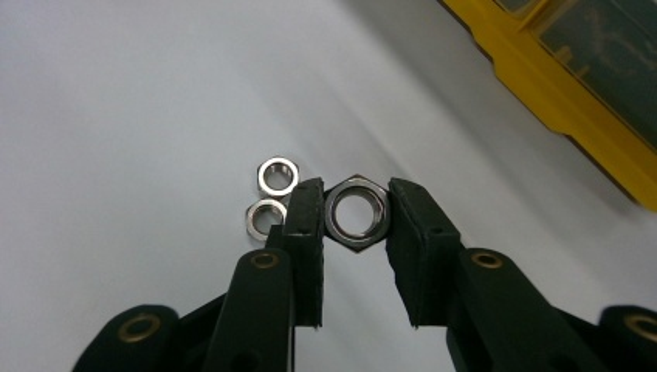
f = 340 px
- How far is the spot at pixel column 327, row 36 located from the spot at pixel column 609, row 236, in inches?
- 8.0 inches
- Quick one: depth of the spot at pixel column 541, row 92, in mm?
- 193 millimeters
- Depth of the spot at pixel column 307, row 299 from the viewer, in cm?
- 7.6 centimeters
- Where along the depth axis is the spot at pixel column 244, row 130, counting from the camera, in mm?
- 185 millimeters
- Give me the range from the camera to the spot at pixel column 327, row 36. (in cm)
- 20.9 centimeters
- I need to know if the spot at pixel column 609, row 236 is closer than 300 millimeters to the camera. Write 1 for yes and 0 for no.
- 1
